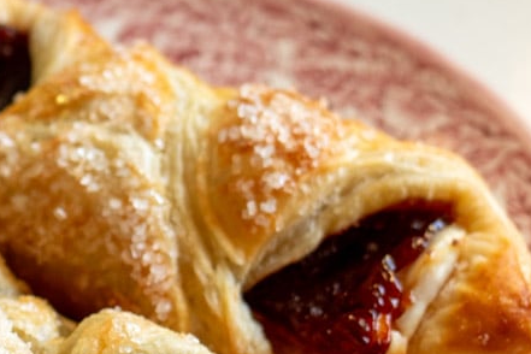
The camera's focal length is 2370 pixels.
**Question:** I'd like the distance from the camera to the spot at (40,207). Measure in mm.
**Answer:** Around 355 millimetres.

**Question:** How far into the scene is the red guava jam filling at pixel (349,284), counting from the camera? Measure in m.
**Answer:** Around 0.346 metres.

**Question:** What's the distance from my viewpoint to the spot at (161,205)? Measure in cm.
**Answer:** Around 35.3 centimetres.

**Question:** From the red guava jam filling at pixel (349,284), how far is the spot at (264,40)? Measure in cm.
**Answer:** Around 7.2 centimetres.

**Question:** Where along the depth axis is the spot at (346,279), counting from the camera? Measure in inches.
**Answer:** Around 13.7 inches.

